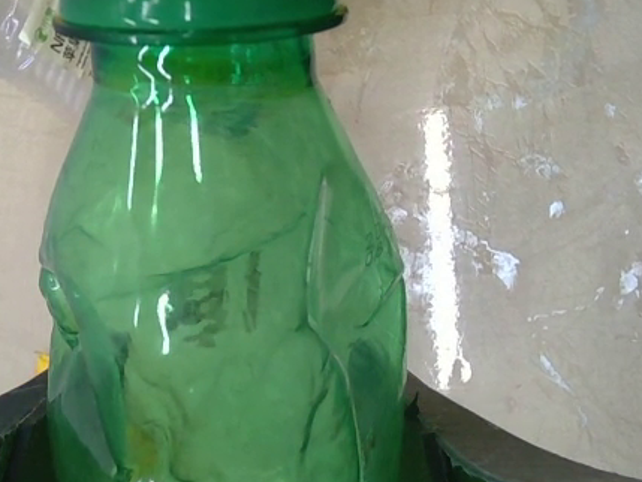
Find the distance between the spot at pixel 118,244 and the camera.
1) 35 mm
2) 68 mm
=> 2)
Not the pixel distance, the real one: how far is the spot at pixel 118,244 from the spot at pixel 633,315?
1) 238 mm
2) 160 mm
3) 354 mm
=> 3)
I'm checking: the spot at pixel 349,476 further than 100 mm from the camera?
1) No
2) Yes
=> 1)
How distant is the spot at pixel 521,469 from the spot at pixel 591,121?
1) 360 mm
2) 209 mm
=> 1)
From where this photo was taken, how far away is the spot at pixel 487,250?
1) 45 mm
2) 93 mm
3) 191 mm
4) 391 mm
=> 4)
